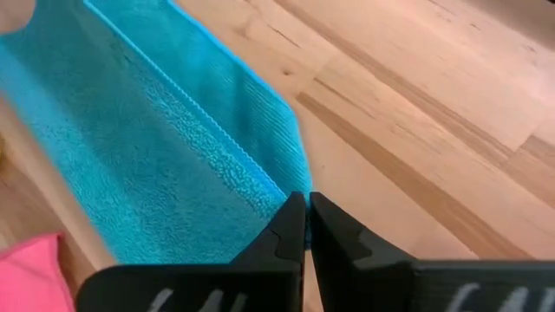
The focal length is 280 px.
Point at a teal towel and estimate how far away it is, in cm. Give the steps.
Pixel: (165, 129)
Opposite edges: (64, 178), (238, 59)
Size in pixels = √((238 − 64)² + (178 − 59)²) = 211 px
Physical size ≈ 15.7 cm
Depth = focal length × physical size / size in pixels = 280 × 15.7 / 211 = 20.8 cm
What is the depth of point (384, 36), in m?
0.18
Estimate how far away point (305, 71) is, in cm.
18.8
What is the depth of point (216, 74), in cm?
19.5
